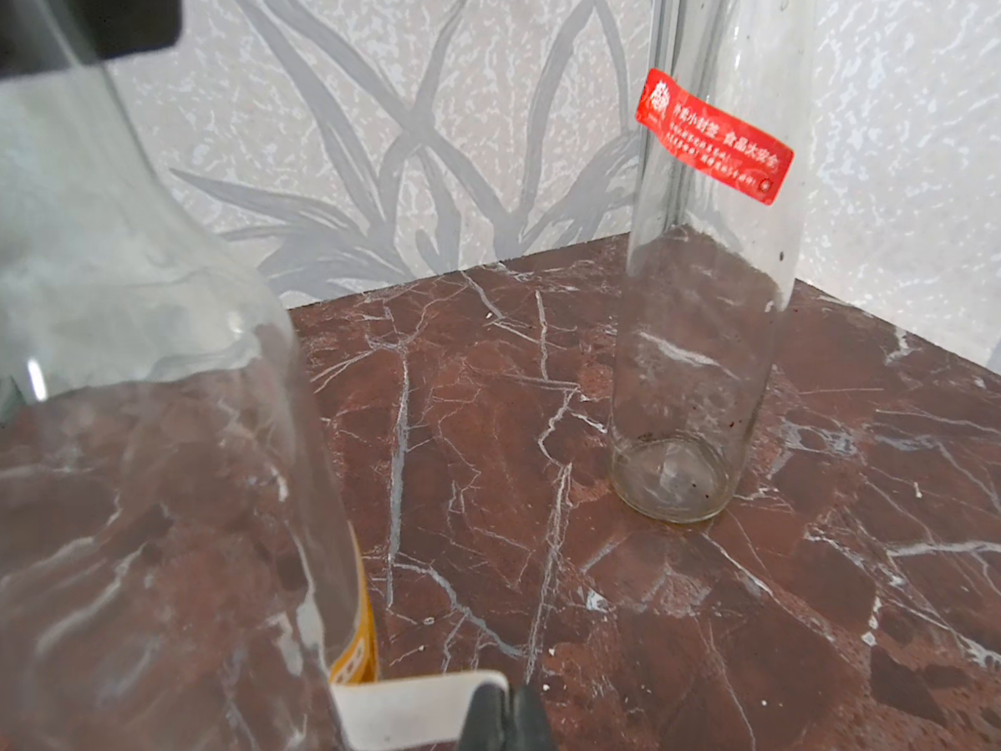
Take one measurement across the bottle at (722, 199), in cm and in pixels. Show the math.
Actual span ≈ 6.5 cm
Endpoints: (636, 191), (801, 207)
Apparent span = √((801 - 636)² + (207 - 191)²) = 166 px
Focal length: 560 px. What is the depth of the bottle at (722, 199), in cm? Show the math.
Depth = focal length × actual span / apparent span = 560 × 6.5 / 166 = 21.9 cm
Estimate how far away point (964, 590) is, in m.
0.269
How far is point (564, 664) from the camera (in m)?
0.245
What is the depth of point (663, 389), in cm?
27.2
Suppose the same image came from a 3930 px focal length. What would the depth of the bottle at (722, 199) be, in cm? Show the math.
Depth = focal length × actual span / apparent span = 3930 × 6.5 / 166 = 153.9 cm
